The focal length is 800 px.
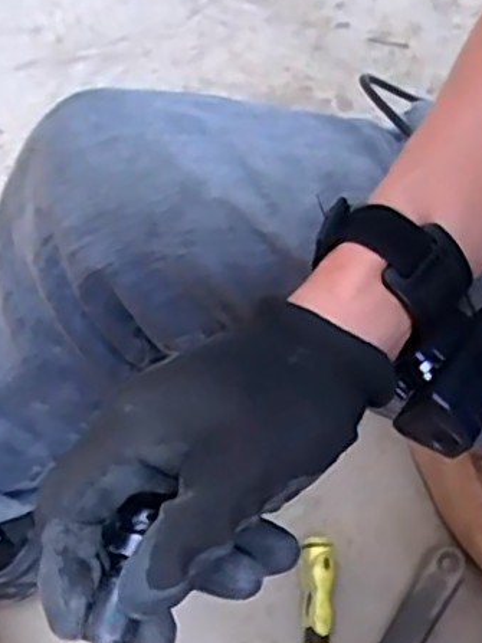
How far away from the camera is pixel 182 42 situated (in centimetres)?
108.5

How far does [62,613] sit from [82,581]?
1.3 centimetres

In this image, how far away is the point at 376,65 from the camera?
3.351 feet

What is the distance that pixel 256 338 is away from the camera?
283mm

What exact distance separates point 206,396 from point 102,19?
0.955m

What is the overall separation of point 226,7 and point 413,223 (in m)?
0.876

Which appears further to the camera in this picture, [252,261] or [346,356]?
[252,261]

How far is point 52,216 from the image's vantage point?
43.8 cm

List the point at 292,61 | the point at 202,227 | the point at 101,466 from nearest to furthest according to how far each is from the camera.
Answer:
the point at 101,466
the point at 202,227
the point at 292,61

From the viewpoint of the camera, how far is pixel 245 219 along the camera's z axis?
0.408 metres

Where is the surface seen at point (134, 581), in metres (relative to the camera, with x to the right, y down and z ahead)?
(-0.037, 0.091, 0.277)

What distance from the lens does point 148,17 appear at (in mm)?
1112

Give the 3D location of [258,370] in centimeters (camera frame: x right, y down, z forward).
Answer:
(0.6, 1.7, 27.6)

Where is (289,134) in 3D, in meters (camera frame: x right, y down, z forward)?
(0.026, -0.094, 0.425)

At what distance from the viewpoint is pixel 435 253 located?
0.991ft

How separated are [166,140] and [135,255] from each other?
5.9 centimetres

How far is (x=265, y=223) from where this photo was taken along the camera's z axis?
1.336ft

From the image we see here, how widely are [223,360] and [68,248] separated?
0.182 meters

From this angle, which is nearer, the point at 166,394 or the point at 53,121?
the point at 166,394

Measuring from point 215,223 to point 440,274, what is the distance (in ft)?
0.464

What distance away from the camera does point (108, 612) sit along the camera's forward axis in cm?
27.9

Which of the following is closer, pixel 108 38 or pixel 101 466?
pixel 101 466

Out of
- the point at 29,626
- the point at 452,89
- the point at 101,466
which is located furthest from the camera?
the point at 29,626
